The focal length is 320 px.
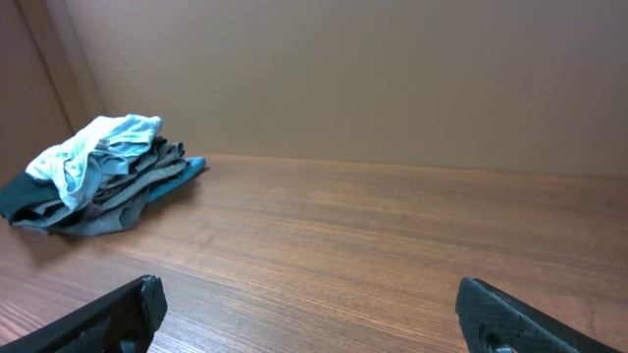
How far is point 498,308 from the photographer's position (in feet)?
0.25

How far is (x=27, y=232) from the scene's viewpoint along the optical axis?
1.829 ft

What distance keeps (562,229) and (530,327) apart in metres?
0.42

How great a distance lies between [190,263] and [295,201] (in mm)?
193

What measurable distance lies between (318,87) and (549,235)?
0.44 m

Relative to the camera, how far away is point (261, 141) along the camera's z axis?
2.445 feet

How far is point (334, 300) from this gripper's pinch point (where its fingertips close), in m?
0.26

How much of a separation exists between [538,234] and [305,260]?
0.29 metres

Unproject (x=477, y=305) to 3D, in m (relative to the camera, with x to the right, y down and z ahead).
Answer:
(0.045, 0.035, 0.086)

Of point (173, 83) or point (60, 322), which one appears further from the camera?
point (173, 83)

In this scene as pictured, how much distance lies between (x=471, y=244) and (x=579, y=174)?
0.27 metres

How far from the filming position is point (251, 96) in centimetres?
69.7

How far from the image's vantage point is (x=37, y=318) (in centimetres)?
36.3

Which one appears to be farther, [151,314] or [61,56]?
[61,56]

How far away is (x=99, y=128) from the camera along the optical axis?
0.56m

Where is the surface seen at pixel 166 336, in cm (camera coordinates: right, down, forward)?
(-14.6, 16.3, 31.8)

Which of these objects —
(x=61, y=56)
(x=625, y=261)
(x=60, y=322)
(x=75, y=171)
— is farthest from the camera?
(x=61, y=56)

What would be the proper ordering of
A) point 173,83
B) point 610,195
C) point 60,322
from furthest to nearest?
point 173,83 → point 610,195 → point 60,322

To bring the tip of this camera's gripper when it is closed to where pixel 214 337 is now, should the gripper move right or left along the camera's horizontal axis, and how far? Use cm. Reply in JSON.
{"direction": "left", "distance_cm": 9.4}

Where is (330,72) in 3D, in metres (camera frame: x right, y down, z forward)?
(0.036, -0.193, 0.594)

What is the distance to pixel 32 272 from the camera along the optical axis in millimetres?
447

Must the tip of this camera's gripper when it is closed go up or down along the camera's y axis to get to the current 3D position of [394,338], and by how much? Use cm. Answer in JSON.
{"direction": "down", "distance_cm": 11.2}

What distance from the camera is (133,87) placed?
848mm

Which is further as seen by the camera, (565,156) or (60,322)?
(565,156)

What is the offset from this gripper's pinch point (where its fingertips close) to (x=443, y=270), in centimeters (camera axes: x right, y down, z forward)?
(14.7, 7.1, 25.9)

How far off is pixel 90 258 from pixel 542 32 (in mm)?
716

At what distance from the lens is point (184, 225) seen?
0.51 meters
